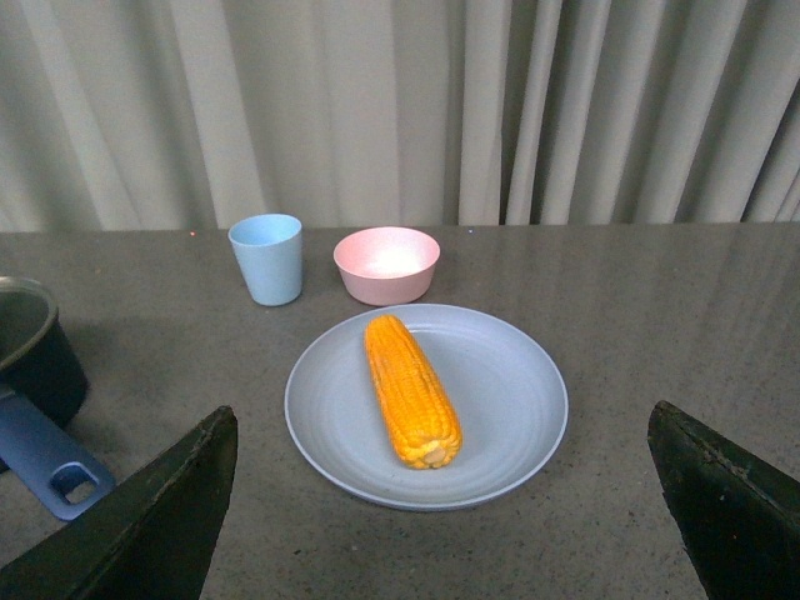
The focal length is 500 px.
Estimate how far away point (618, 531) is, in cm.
32.6
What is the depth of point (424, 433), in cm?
34.6
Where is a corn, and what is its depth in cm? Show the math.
Location: (411, 389)
Endpoints: (379, 401), (440, 381)
Apparent size = √((440 - 379)² + (401 - 381)²) = 64 px
True size ≈ 4.9 cm
Distance from the camera = focal length × true size / apparent size = 500 × 4.9 / 64 = 38.3 cm
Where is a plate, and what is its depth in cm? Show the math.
Location: (500, 405)
Endpoints: (284, 407), (568, 407)
Apparent size = 568 - 284 = 284 px
True size ≈ 22.1 cm
Distance from the camera = focal length × true size / apparent size = 500 × 22.1 / 284 = 38.9 cm
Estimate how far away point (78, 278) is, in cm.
62.2
